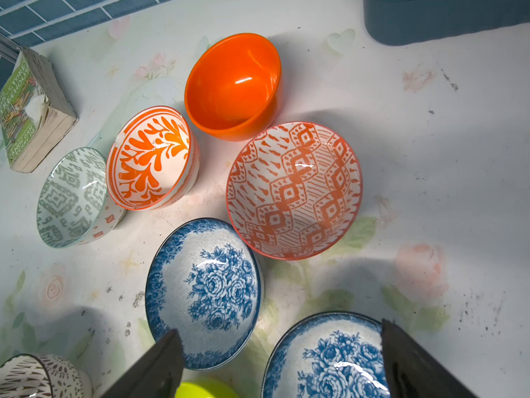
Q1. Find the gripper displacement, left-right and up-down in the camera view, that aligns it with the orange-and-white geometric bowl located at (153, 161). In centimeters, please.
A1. 15.8 cm left, then 0.1 cm up

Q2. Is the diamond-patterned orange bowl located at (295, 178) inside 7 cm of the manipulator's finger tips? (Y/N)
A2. N

